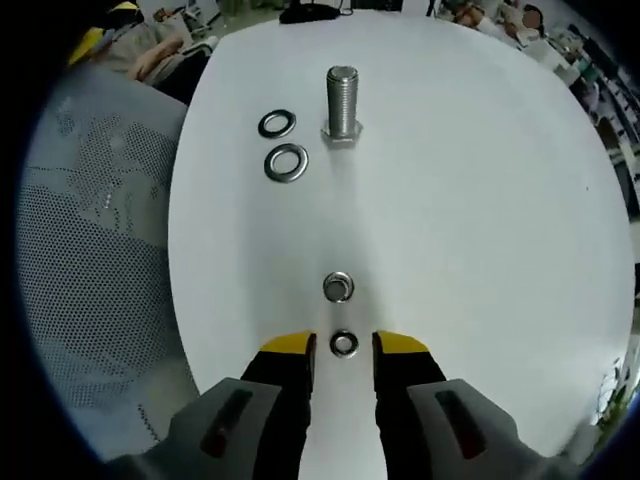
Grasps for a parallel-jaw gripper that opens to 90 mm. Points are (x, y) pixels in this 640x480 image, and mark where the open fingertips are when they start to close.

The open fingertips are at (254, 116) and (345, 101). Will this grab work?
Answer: No

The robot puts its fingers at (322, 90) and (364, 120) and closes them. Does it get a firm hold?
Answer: Yes

